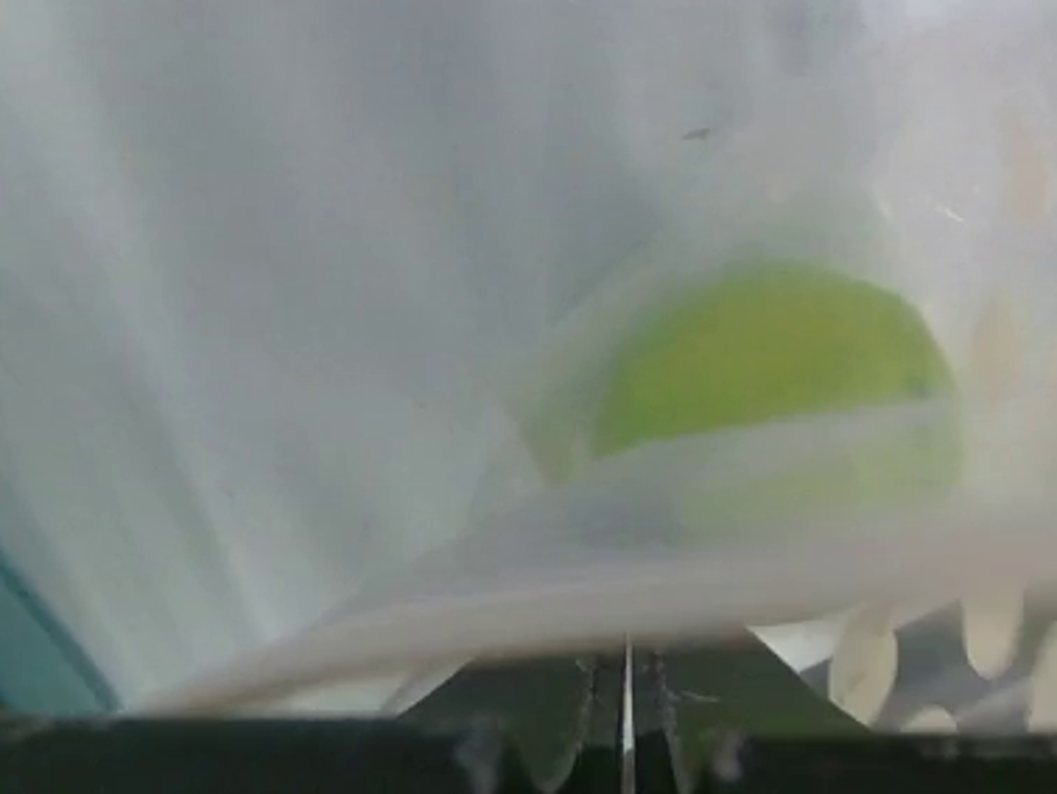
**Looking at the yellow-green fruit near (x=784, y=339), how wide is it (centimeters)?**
4.1 cm

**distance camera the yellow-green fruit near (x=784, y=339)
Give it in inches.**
11.5 in

